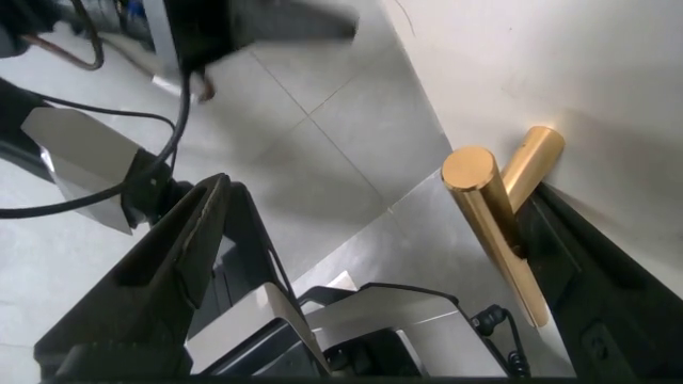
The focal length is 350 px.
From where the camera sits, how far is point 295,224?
84.5cm

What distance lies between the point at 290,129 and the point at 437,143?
0.351 meters

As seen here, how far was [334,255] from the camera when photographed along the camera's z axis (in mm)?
968

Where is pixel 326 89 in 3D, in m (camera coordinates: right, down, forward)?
(-0.027, -0.180, 0.619)

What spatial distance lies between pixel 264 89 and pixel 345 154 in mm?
229

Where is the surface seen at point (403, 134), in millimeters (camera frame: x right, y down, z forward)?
(136, -121, 756)

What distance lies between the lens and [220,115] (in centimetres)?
59.1

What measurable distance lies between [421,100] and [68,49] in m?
0.583

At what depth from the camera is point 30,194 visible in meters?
0.564

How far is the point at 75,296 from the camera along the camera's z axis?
68.6 cm

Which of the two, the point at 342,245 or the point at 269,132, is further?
the point at 342,245

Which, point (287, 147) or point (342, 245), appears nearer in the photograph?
point (287, 147)

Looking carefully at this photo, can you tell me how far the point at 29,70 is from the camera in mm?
478

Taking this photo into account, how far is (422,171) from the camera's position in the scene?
2.813 feet

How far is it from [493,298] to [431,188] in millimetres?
300

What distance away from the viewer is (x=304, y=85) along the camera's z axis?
1.973 feet
